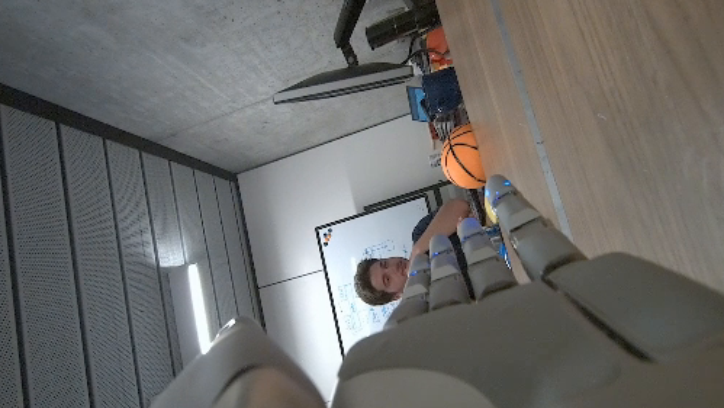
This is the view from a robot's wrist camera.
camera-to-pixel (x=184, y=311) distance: 6 feet
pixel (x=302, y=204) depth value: 8 feet
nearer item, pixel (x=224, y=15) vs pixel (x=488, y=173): pixel (x=488, y=173)
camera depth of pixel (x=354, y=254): 7 feet
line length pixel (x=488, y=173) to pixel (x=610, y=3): 1 foot
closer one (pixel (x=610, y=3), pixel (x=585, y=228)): pixel (x=610, y=3)
